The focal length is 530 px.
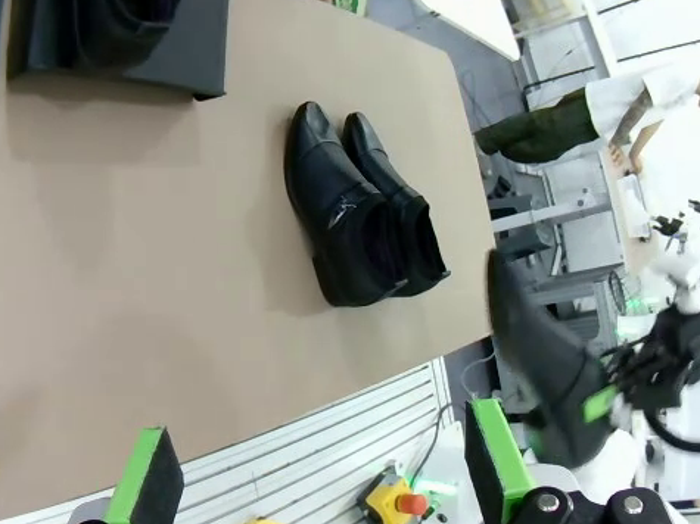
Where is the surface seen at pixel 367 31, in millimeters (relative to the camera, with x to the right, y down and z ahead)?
(35, -399, 871)

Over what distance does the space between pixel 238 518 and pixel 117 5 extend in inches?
25.28

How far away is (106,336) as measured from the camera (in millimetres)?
453

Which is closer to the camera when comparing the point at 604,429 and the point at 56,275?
the point at 56,275

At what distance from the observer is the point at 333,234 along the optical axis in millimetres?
634

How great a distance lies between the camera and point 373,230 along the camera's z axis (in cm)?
66.0

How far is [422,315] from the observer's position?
837mm

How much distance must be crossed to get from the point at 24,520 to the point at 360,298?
47.5 cm

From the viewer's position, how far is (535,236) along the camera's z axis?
278.9cm

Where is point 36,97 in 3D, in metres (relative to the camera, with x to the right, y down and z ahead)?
(-0.294, -0.158, 0.429)

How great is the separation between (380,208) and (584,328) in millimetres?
2382

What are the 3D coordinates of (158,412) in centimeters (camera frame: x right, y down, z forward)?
(-18.3, 14.5, 47.7)

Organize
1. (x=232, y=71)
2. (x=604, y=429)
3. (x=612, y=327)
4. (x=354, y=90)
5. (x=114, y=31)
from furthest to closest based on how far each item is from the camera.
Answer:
1. (x=612, y=327)
2. (x=354, y=90)
3. (x=232, y=71)
4. (x=604, y=429)
5. (x=114, y=31)

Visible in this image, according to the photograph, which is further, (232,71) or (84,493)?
(232,71)

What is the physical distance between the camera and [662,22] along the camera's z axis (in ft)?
10.613

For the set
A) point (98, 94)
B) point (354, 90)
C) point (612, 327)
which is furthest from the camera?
point (612, 327)

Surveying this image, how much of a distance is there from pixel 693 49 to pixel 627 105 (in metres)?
1.468

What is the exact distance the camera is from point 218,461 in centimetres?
67.0

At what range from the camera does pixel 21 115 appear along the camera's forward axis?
16.38 inches

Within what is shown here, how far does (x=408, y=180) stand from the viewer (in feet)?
2.860

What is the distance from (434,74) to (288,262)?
1.943 feet

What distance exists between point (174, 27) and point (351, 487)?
735mm

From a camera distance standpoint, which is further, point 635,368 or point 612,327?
point 612,327
